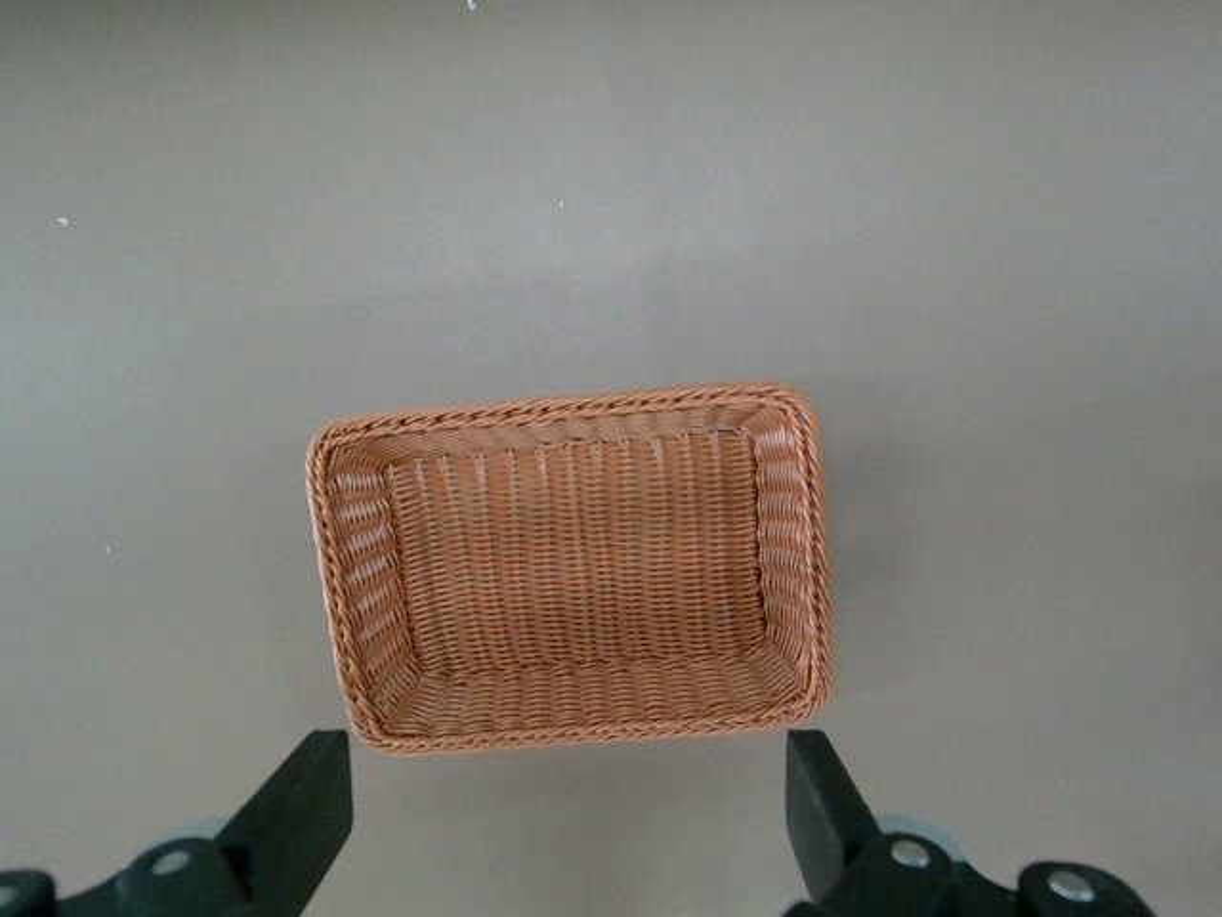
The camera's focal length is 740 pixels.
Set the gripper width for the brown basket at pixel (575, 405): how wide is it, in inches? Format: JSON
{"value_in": 10}

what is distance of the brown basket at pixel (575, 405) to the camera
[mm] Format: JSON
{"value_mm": 489}

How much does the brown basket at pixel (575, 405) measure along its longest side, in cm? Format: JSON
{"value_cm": 35}

